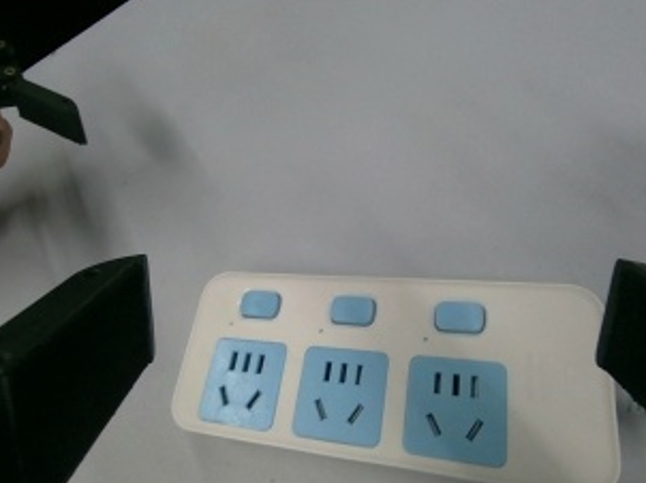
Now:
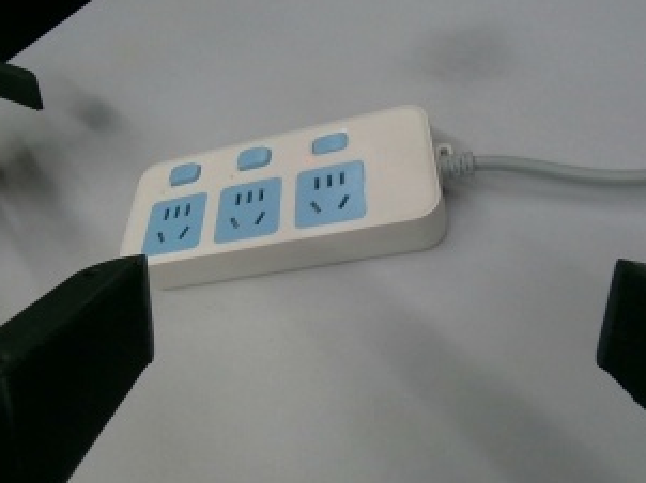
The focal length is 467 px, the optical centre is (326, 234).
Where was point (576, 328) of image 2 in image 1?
out of view
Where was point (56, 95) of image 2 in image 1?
[112, 99]
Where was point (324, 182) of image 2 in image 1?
[447, 385]
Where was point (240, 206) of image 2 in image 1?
[330, 383]
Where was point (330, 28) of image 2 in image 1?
[458, 88]
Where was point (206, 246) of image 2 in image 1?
[281, 434]
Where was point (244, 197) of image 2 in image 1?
[336, 371]
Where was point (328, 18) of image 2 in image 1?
[456, 70]
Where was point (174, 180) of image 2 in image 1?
[246, 311]
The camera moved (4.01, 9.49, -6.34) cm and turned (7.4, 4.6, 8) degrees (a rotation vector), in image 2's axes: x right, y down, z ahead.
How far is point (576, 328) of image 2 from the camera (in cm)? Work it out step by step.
Match in image 1: out of view, so can't triangulate
Depth by eye ≈ 18.5 cm
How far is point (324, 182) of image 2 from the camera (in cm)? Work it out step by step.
Match in image 1: (447, 385)
Lens distortion: small
Without the rotation = (447, 385) rotated by (-7.4, -4.6, -8) degrees = (437, 434)
Shift in y = 434 − 182 = 252 px
Pixels from centre = 434 − 234 = 200 px
Depth = (focal length × move down − pixels from centre × move ahead) ÷ shift = (467 × 9.49 − 200 × (-6.34)) ÷ 252 = (4431.83 − (-1268)) ÷ 252 = 5699.83 ÷ 252 = 22.6 cm
